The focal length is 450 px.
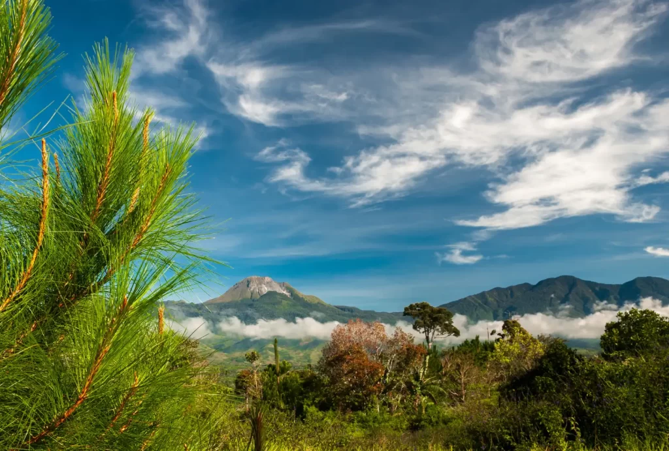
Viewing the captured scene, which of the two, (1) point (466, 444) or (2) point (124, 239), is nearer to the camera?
(2) point (124, 239)

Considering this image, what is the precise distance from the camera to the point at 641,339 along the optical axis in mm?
9477

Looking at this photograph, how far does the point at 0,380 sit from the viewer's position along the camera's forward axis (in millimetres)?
2182

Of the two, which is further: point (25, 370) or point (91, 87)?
point (91, 87)

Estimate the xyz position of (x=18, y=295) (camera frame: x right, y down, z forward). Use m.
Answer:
(-1.60, 0.36, 2.28)

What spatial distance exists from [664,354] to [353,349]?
10.8 meters

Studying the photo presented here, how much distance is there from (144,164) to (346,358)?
15048 millimetres

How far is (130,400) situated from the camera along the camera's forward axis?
7.25 ft

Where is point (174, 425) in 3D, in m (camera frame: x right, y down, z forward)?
(-0.96, 1.20, 2.69)

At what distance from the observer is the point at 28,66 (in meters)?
2.13

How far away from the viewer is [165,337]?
2697 millimetres

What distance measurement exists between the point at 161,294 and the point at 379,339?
18765 millimetres

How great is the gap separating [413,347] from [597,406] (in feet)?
37.6

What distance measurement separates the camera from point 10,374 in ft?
7.04

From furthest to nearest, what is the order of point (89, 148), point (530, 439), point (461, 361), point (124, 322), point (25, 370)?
point (461, 361) > point (530, 439) > point (89, 148) > point (25, 370) > point (124, 322)

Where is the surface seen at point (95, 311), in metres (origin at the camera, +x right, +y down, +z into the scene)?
(-1.07, 0.38, 2.01)

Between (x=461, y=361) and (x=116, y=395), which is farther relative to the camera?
(x=461, y=361)

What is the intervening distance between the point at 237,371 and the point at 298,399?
14.3 meters

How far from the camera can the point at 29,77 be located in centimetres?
214

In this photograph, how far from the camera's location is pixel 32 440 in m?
2.00

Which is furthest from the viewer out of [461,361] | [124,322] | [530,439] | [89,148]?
[461,361]

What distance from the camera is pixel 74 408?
194 centimetres

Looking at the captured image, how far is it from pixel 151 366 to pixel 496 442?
8358 millimetres
